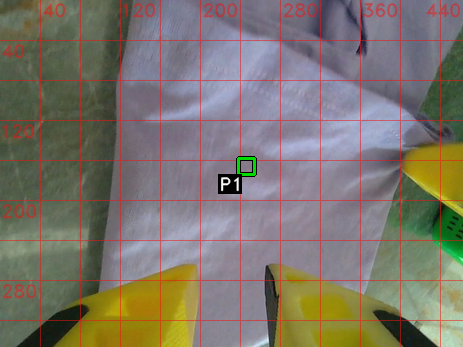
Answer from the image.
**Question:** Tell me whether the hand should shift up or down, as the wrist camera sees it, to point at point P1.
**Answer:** up

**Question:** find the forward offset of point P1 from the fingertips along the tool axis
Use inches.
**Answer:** 2.2 inches

